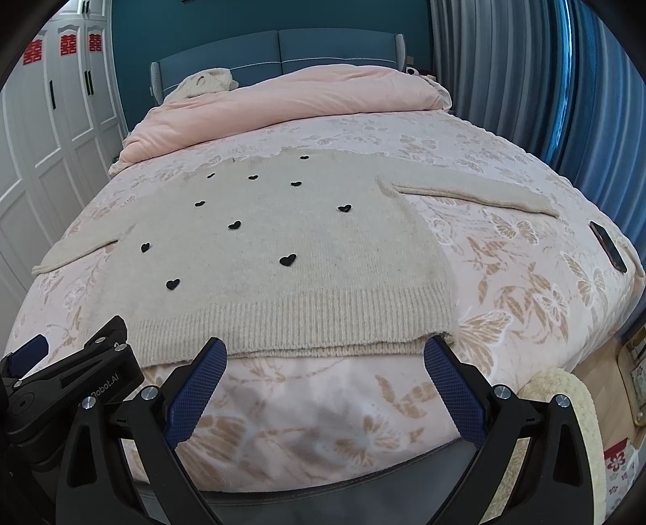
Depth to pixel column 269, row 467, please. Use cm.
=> 15.0
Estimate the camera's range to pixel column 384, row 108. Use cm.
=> 106.3
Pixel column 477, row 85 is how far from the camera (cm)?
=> 118.6
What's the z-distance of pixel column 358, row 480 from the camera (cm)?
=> 14.2
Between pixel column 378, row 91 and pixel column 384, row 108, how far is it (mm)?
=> 106
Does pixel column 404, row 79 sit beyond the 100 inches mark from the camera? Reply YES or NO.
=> NO.
